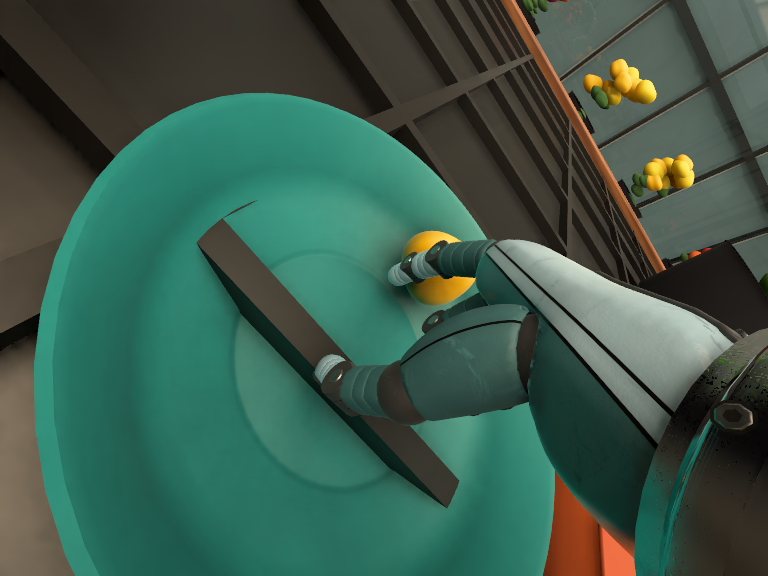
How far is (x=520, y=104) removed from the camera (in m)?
0.813

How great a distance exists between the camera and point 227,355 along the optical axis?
0.417 feet

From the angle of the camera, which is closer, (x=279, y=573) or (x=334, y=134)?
(x=279, y=573)

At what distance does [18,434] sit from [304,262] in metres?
0.113

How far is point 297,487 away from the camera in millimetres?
127

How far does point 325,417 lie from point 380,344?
0.173 feet

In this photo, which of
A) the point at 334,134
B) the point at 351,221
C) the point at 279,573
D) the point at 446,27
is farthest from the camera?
the point at 446,27

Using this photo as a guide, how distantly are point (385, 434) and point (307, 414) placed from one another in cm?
3.6

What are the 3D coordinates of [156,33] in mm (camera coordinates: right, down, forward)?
(-116, -129, 170)

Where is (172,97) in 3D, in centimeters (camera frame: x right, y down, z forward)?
(-10.3, -9.3, 16.3)

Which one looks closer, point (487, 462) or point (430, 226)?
point (487, 462)

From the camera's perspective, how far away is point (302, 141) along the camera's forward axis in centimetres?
15.2

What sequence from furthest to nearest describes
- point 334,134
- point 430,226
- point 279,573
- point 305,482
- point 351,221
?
point 430,226 → point 351,221 → point 334,134 → point 305,482 → point 279,573

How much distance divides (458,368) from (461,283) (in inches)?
4.26

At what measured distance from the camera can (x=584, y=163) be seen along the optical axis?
1.179m

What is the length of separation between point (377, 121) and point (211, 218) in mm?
169

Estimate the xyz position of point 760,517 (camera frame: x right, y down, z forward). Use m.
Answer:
(0.035, 0.021, 0.031)

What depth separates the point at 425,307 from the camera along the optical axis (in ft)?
0.716

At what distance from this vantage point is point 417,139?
0.947 feet

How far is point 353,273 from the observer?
0.193 metres

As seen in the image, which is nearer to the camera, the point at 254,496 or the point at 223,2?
the point at 254,496

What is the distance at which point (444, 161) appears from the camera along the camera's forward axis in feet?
1.191

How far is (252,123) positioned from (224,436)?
113mm
